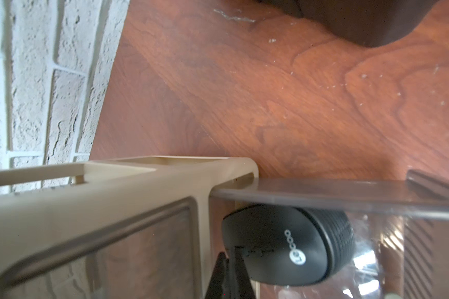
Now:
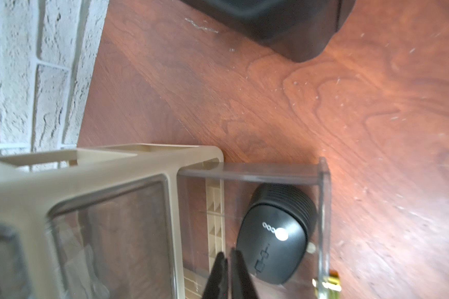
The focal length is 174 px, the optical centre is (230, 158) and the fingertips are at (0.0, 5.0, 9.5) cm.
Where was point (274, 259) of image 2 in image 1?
out of view
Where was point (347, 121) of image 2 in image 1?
out of view
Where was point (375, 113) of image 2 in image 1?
out of view
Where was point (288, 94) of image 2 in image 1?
[353, 92]
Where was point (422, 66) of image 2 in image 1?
out of view
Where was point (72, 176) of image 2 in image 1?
[51, 208]
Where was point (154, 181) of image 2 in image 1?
[180, 208]
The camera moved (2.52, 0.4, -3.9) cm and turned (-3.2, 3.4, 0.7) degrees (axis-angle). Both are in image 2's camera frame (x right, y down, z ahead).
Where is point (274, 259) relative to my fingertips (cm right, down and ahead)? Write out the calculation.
Same point in image 1: out of view, so can't triangulate
Estimated depth ≈ 14.5 cm
Right of the camera ≈ 3.7 cm
Down from the camera ≈ 7.9 cm
From the fingertips = (right, down, depth) - fingertips = (3.7, 7.9, 14.5) - (0.0, 5.0, 9.5) = (3.7, 2.9, 5.0) cm
Between the fingers? no
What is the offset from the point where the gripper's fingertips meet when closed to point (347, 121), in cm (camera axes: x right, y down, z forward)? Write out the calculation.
Same point in image 1: out of view, so can't triangulate
Estimated depth ≈ 14.9 cm
Right of the camera ≈ 10.1 cm
Down from the camera ≈ -2.9 cm
From the fingertips = (right, down, depth) - fingertips = (10.1, -2.9, 14.9) - (0.0, 5.0, 9.5) = (10.1, -7.9, 5.4) cm
Between the fingers? no
